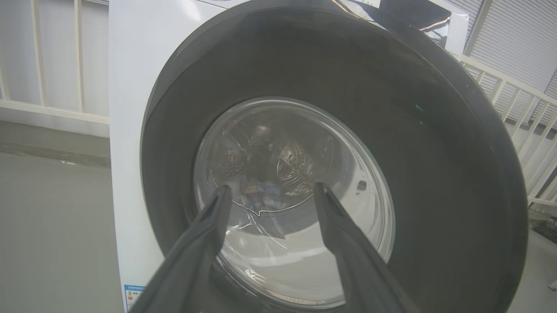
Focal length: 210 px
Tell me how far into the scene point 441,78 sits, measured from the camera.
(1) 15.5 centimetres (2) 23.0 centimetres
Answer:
(1)
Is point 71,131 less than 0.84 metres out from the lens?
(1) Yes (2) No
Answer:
(2)
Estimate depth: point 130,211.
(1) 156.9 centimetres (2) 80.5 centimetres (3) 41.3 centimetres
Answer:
(3)
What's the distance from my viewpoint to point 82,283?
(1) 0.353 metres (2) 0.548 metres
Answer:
(2)
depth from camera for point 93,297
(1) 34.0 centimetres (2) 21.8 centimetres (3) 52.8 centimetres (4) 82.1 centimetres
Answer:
(3)
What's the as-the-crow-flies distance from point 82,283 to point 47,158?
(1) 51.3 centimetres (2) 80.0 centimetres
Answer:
(2)
